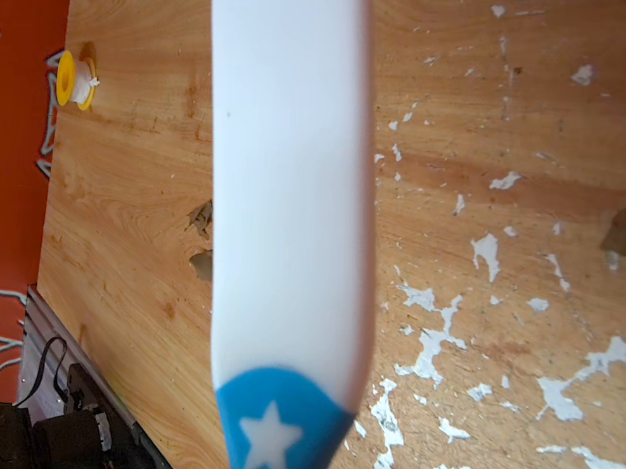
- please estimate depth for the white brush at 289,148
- Its depth is about 70 mm.
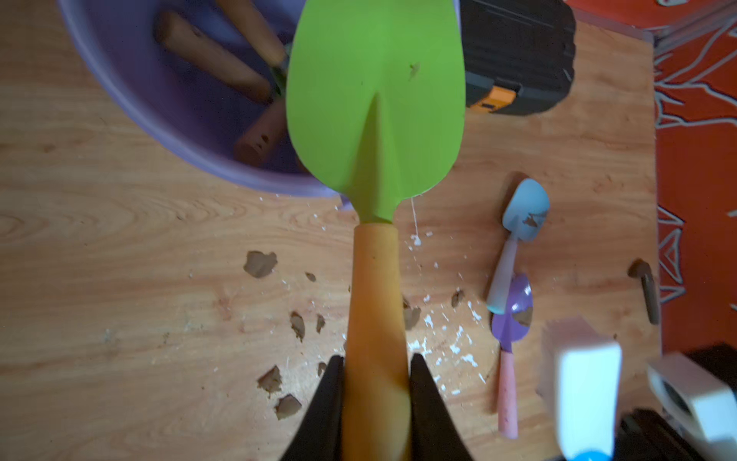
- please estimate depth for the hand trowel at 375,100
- Its depth is about 103 mm.
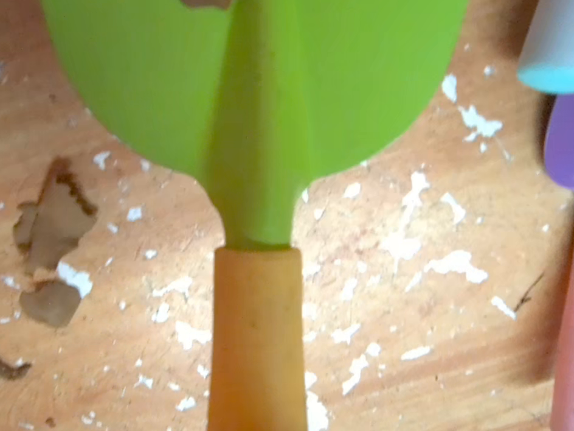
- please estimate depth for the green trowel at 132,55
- Its depth is about 73 mm.
